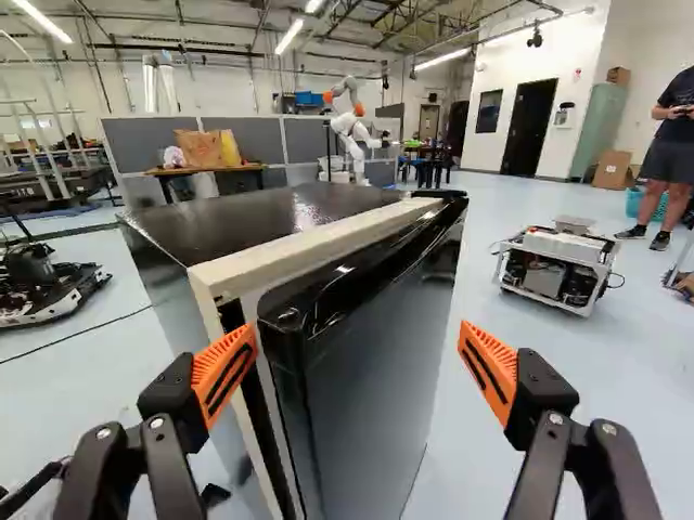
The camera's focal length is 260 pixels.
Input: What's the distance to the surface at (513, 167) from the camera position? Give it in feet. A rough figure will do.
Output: 22
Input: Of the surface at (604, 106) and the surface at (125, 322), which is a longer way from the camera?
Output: surface at (604, 106)
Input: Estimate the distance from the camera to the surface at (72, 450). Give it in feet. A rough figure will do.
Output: 3
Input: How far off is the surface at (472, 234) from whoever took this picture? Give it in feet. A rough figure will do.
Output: 9
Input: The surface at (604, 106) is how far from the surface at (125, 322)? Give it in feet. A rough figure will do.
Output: 26
